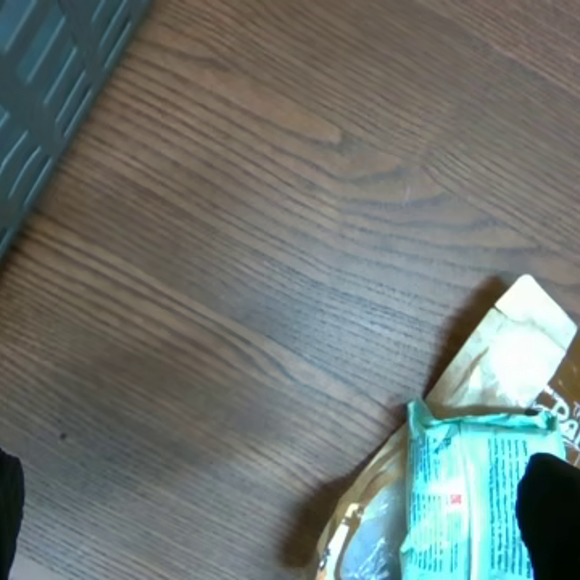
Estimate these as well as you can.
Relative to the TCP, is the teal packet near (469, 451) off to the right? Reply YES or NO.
YES

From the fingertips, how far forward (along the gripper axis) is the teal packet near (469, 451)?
Approx. 12.0 cm.

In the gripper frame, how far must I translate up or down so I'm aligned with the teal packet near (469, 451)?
Down 10.7 cm.

